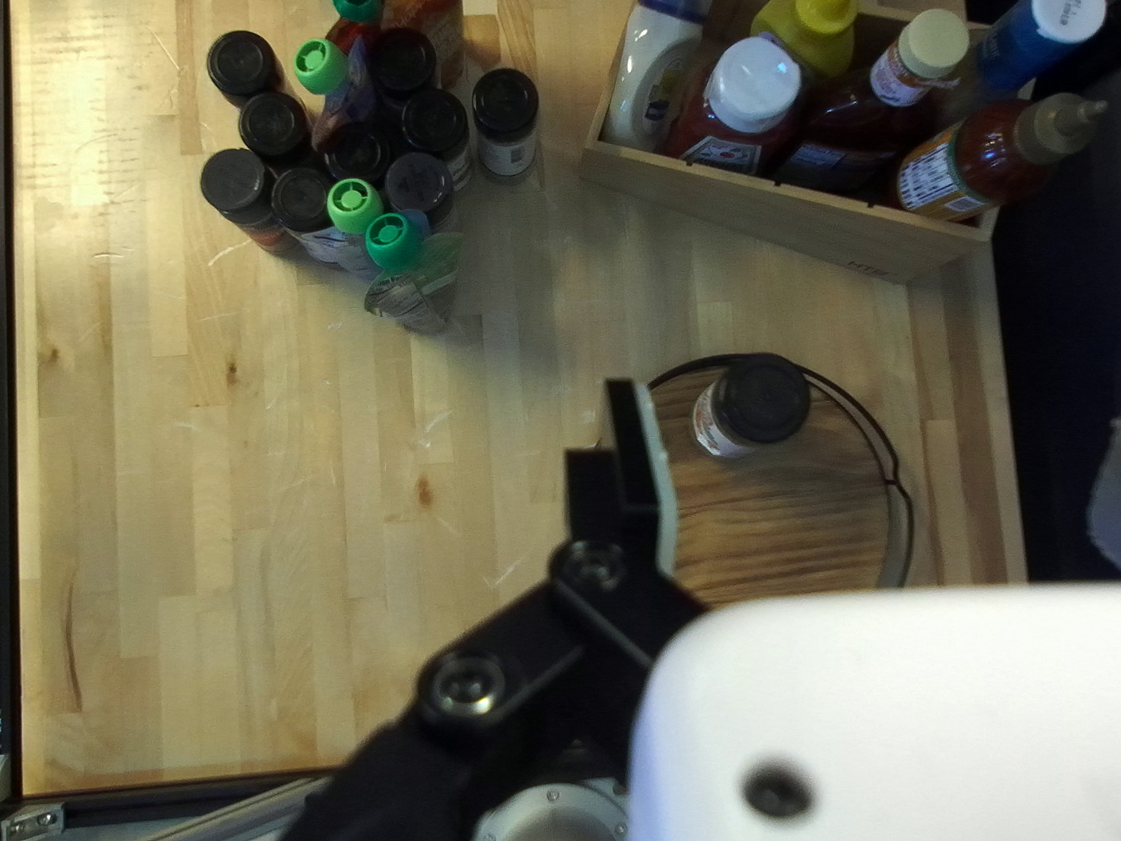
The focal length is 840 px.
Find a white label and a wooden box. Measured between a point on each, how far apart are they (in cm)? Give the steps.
White label: pixel (731, 156), depth ≈ 57.5 cm
Wooden box: pixel (885, 243), depth ≈ 58.9 cm
Difference across the image ≈ 12.5 cm
Depth difference = 58.9 - 57.5 = 1.4 cm
Distance = √(difference across the image² + depth difference²) = √(12.5² + 1.4²) = 12.6 cm
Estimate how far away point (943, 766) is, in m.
0.065
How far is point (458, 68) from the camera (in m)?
0.651
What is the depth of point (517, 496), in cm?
63.9
